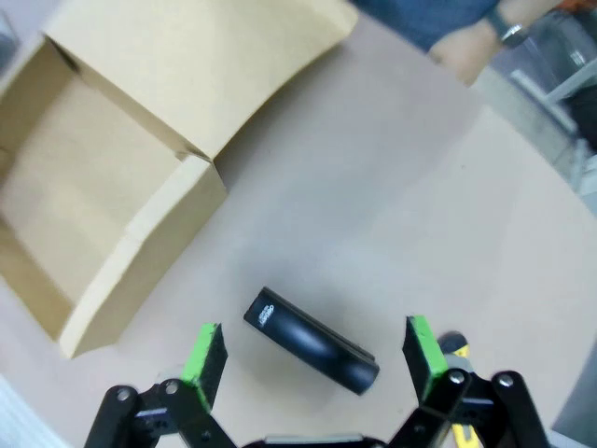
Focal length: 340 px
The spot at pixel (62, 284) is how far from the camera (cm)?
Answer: Looking through the camera, the spot at pixel (62, 284) is about 27.9 centimetres away.
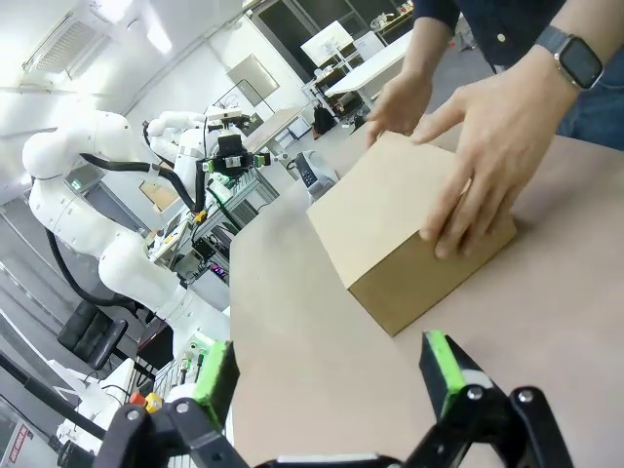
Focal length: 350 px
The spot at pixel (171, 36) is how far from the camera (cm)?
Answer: Looking through the camera, the spot at pixel (171, 36) is about 384.8 centimetres away.
